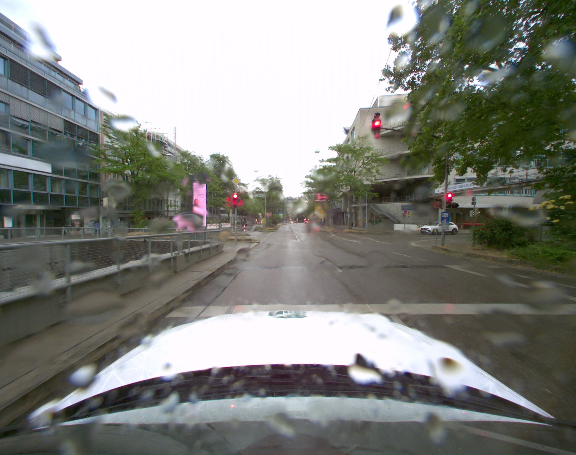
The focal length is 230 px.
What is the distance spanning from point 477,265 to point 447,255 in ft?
7.73

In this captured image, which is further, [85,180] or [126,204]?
[126,204]

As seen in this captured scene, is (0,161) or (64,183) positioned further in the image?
(64,183)

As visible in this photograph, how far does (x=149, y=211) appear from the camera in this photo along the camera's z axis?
3971cm

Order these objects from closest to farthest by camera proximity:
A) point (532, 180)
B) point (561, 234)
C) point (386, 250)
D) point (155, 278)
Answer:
point (155, 278) < point (561, 234) < point (386, 250) < point (532, 180)

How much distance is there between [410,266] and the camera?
8061 millimetres

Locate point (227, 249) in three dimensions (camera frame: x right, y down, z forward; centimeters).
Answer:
(-310, 113, 1183)

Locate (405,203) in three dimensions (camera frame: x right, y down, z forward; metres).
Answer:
(20.03, -4.08, 39.84)

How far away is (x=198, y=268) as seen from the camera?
281 inches

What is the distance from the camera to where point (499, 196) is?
34.1 metres

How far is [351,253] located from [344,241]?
27.3ft

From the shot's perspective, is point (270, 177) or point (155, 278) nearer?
point (155, 278)

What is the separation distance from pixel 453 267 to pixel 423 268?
116 cm

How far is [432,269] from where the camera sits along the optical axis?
746cm

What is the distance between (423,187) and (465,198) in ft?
23.0

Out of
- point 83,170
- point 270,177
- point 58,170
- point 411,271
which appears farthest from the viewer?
point 270,177

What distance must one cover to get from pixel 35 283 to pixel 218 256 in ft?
21.8

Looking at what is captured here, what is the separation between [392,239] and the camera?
2123 centimetres

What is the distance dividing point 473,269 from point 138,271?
9479mm

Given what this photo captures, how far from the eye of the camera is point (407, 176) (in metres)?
38.3

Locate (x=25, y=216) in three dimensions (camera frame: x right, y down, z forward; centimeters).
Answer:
(-2411, -98, 2084)

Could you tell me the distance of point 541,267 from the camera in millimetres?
7610

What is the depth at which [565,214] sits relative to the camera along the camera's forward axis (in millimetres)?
7519
